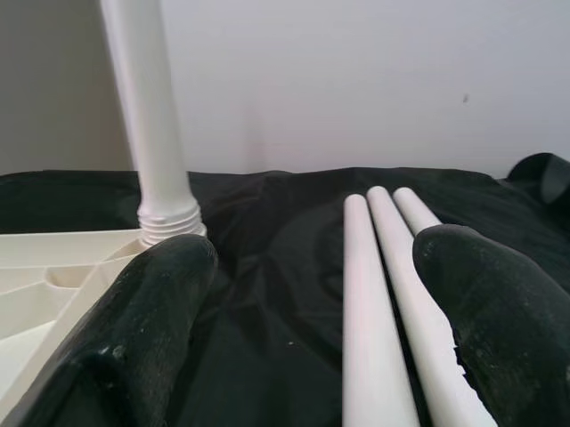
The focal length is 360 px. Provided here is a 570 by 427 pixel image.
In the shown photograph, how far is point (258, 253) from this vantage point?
0.383 metres

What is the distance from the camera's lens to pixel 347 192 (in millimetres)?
493

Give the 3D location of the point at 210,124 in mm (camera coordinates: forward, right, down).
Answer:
(504, -102, -120)

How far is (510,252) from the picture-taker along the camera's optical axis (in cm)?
7.6

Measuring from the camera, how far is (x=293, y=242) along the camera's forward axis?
402mm

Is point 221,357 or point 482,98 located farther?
point 482,98

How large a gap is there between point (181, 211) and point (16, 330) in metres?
0.149

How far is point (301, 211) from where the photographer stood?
0.466 metres

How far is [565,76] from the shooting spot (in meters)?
0.434

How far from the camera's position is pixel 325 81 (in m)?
0.470

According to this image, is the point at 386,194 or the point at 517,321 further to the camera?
the point at 386,194

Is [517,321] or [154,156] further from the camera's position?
[154,156]

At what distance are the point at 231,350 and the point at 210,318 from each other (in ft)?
0.141

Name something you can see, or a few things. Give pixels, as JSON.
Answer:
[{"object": "loose legs", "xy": [392, 267]}]

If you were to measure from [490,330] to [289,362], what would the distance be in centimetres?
19.6

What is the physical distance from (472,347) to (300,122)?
17.34 inches

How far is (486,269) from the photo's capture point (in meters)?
0.072

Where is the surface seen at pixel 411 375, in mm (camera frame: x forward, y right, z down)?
(211, 75, 98)
